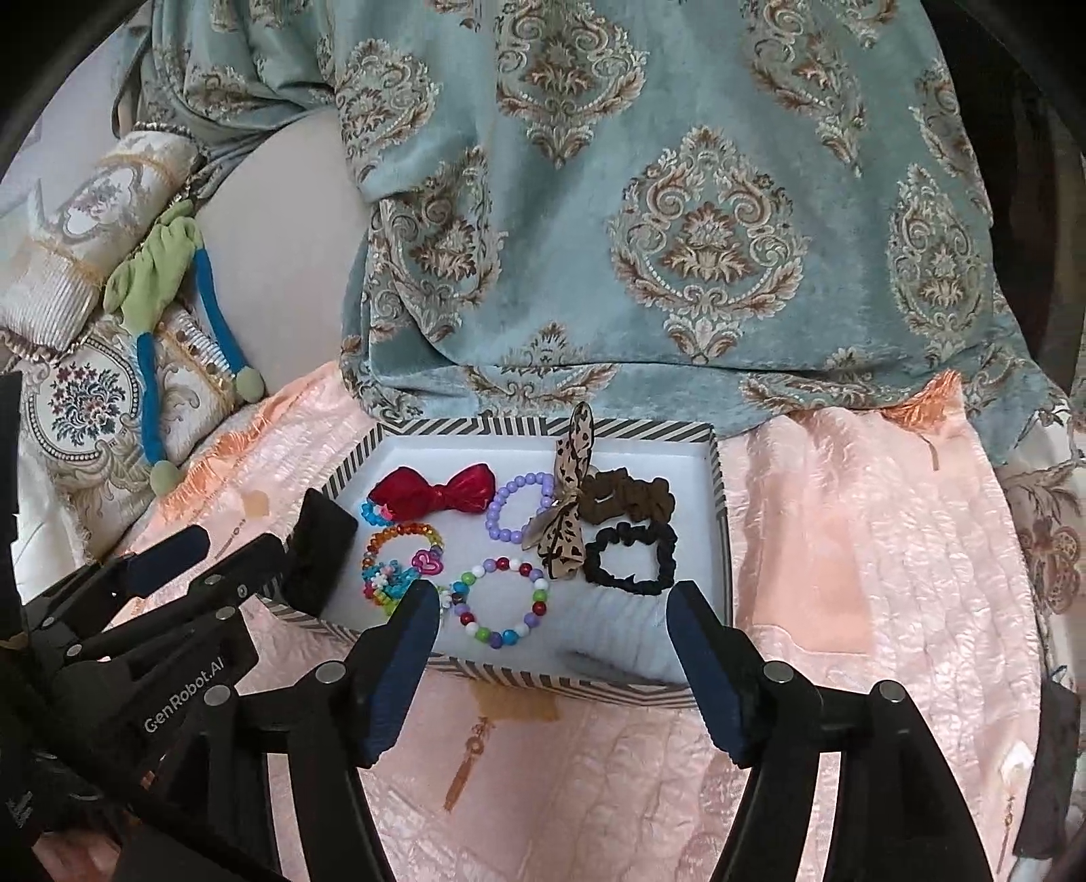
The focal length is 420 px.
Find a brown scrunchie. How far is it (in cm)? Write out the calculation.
Position in the image: (609, 494)
Edge pixels: (579, 496), (672, 495)
Size in the image = sqrt((672 - 579)^2 + (496 - 495)^2) = 93 px
True size: about 7.0 cm
Distance = focal length * true size / size in the image = 420 * 7.0 / 93 = 31.6 cm
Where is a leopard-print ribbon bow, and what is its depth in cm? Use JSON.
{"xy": [556, 531], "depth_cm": 28.9}
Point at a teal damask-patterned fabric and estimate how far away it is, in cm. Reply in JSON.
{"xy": [721, 212], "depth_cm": 33.9}
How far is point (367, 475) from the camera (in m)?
0.391
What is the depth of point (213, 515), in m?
0.396
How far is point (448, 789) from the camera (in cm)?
18.0
